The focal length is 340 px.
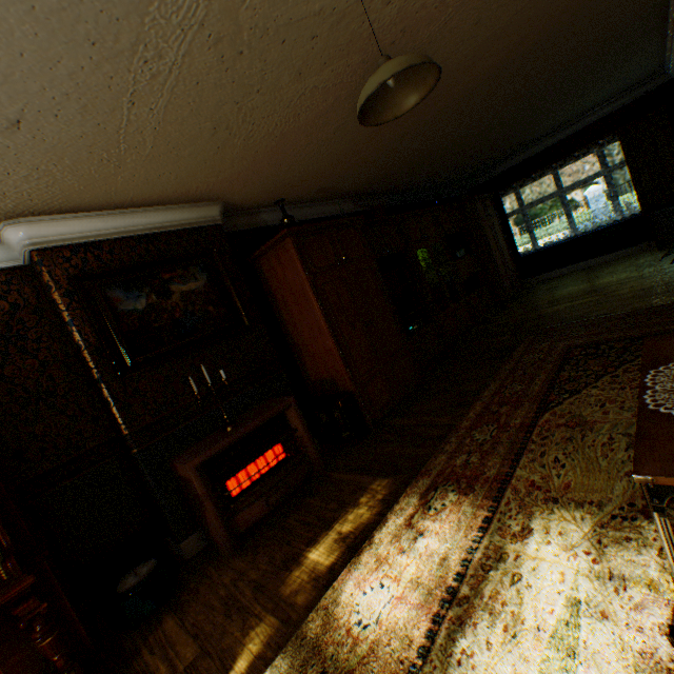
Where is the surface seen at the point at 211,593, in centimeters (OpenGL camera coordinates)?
(-94, -191, -251)

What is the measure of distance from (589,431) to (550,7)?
11.5 feet

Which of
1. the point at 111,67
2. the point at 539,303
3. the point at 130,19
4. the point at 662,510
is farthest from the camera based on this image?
the point at 539,303

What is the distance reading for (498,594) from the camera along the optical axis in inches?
63.9

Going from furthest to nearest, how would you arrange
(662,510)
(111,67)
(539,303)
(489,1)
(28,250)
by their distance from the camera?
(539,303)
(28,250)
(489,1)
(111,67)
(662,510)

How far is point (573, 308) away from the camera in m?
5.56

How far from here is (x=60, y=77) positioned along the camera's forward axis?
1.70 meters

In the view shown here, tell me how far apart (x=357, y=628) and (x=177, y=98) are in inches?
128

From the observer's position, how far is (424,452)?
125 inches

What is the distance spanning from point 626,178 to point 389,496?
80.1 metres

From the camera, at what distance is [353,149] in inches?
157

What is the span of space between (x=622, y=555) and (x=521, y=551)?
16.9 inches

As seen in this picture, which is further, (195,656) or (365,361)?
(365,361)

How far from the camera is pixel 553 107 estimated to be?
5.75m

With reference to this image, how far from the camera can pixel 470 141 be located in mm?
5660

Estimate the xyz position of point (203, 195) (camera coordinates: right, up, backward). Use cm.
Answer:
(-142, 150, -358)

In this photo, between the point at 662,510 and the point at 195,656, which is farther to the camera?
the point at 195,656

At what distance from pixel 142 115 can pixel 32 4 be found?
0.81 metres

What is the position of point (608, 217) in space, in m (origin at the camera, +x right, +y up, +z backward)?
(16.01, 7.05, -19.89)

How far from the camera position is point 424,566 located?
194 centimetres

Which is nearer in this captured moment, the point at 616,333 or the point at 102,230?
the point at 102,230

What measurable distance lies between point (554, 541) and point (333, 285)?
317 centimetres

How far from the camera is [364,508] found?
274cm
